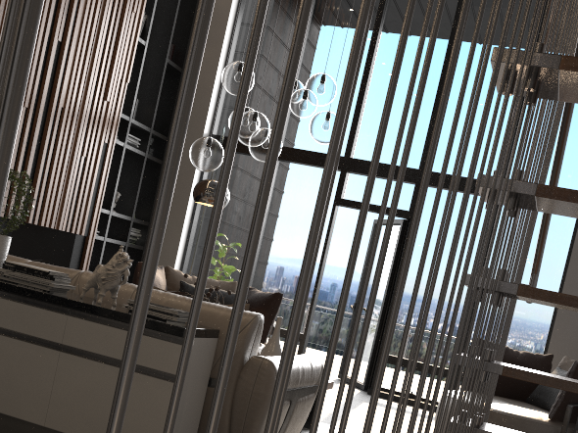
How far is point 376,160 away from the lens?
2.34ft

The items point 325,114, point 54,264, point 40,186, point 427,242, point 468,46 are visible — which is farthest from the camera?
point 468,46

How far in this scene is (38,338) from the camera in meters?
3.80

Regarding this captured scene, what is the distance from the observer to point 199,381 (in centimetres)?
385

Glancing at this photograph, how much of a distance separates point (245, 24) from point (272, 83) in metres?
0.81

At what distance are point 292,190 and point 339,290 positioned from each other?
58.5 feet

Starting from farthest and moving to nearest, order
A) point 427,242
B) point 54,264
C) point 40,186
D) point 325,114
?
1. point 54,264
2. point 40,186
3. point 325,114
4. point 427,242

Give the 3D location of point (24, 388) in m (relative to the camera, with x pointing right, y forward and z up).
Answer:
(-1.20, 3.79, -0.78)

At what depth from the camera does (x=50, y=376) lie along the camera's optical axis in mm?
3758

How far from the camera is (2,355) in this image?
12.6 feet

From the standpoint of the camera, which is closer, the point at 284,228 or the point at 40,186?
the point at 40,186

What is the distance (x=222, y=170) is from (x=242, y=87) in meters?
0.05

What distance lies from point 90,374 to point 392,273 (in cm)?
621

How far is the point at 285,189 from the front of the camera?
398 inches

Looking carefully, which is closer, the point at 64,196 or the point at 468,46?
the point at 64,196

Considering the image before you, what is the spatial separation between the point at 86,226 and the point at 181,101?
8.50 m

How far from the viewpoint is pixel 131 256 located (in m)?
10.2

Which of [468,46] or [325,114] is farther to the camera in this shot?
[468,46]

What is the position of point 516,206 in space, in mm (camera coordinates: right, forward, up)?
(569, 2189, 22)

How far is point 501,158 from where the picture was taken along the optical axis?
1636 millimetres

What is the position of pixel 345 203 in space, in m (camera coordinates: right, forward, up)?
(0.63, 9.76, 0.14)

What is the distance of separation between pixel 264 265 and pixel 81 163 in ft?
8.68

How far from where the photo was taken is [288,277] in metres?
9.94
